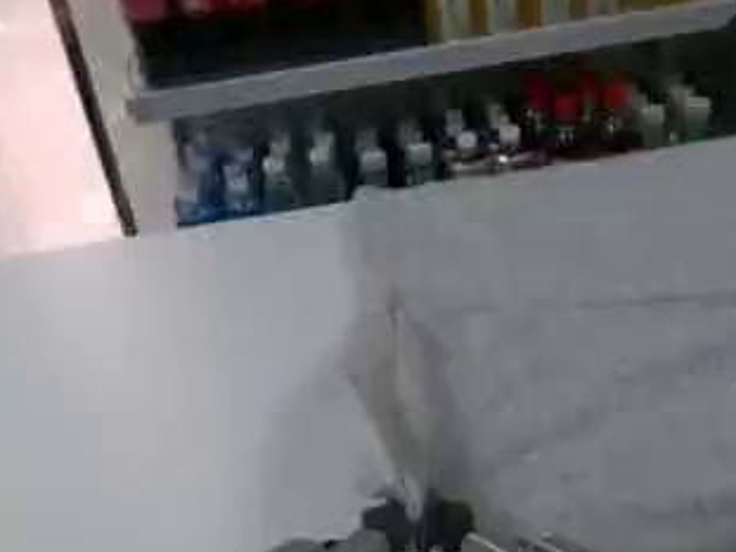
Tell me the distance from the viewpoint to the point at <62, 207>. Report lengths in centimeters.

189.1 cm

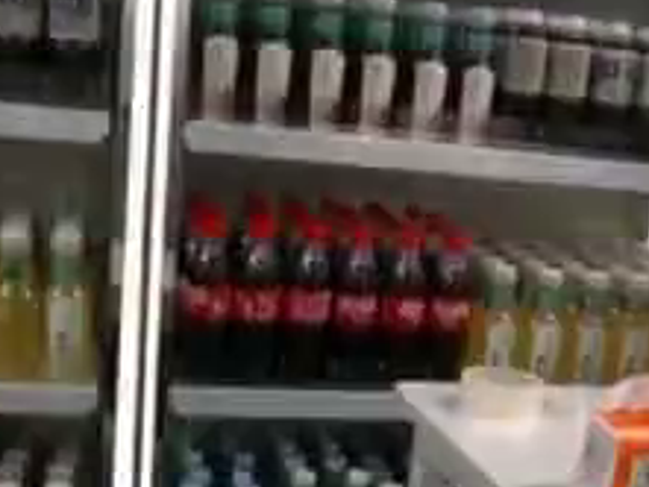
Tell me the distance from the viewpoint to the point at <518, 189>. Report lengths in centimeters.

175.7 cm

